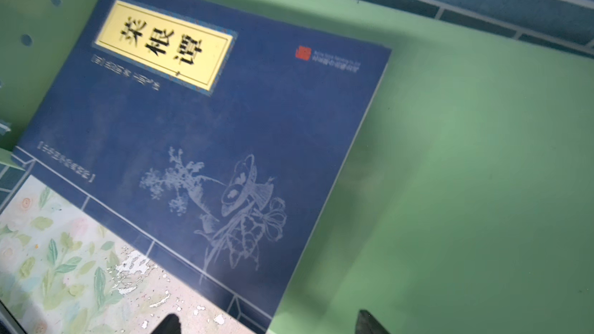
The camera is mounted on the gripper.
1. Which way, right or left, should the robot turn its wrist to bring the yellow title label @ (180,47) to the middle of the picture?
left
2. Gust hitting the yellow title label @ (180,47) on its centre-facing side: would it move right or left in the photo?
left
